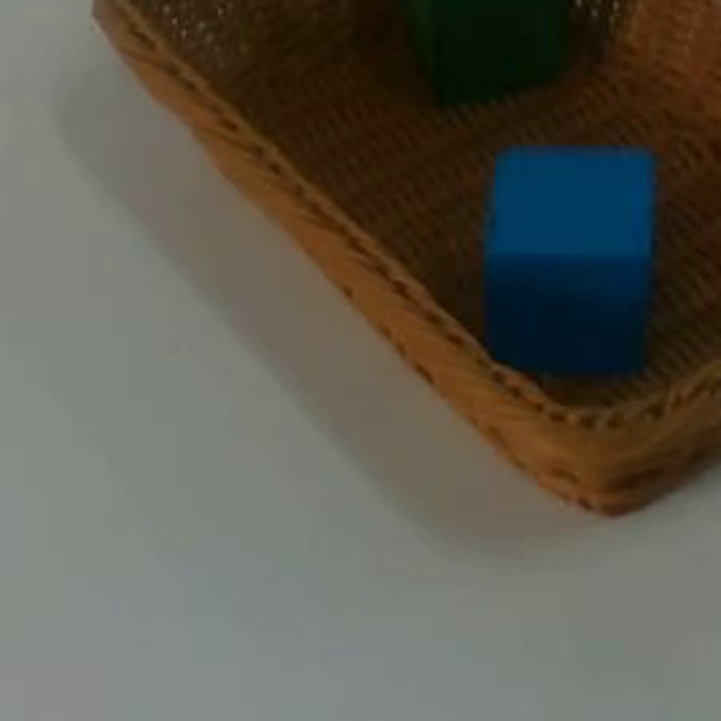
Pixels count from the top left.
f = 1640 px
Input: Looking at the blue cube, how wide is it, in inches?
Output: About 1.9 inches
Input: Report the longest visible dimension of the blue cube. (in inches)
Output: About 2.8 inches
Input: Camera distance of the basket, in inches?
Output: About 19.6 inches
